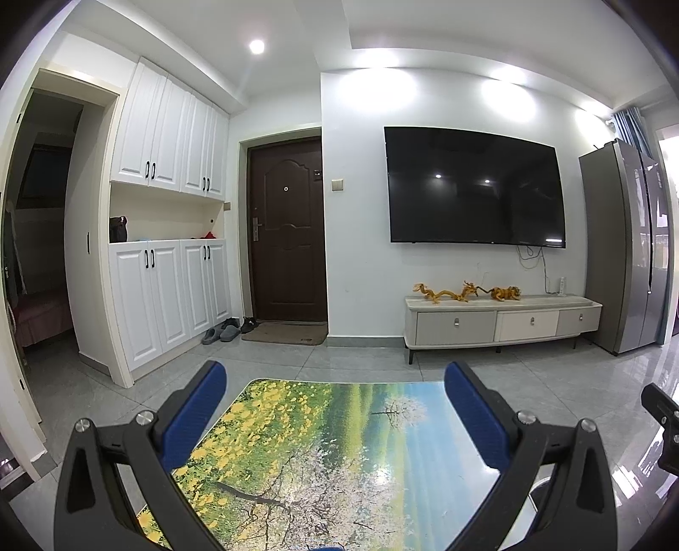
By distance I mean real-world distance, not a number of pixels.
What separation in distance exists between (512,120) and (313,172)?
6.621 ft

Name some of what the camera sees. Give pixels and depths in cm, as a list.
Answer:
- low table [323, 457]: 38.4 cm
- dark door [286, 237]: 263.8 cm

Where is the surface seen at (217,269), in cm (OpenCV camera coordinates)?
(-115.9, -16.0, 236.8)

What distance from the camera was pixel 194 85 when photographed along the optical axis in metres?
1.579

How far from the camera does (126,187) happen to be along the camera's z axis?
1.262 meters

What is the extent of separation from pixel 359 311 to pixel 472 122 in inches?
72.17

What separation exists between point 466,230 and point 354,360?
1.247m

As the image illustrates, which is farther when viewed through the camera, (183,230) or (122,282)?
(183,230)

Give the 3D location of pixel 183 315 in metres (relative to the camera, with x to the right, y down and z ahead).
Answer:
(-1.242, 0.244, 1.858)

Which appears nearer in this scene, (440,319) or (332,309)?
(440,319)

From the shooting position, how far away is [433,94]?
1.608 m

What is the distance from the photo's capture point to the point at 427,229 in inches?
68.59

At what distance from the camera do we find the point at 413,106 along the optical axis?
1661 millimetres

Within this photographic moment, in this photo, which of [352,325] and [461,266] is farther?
[352,325]

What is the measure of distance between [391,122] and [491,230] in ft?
3.693

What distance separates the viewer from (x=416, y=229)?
1755 millimetres

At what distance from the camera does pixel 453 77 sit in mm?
1536

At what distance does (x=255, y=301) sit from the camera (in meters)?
2.802
